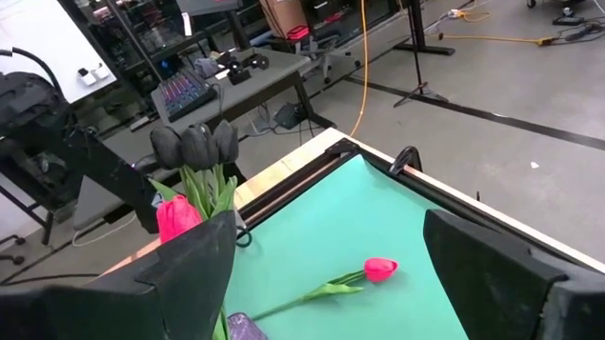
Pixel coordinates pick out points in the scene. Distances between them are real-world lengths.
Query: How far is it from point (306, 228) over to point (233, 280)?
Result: ~15.8 cm
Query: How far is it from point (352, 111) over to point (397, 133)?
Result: ~58.6 cm
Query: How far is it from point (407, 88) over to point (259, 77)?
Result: ~202.6 cm
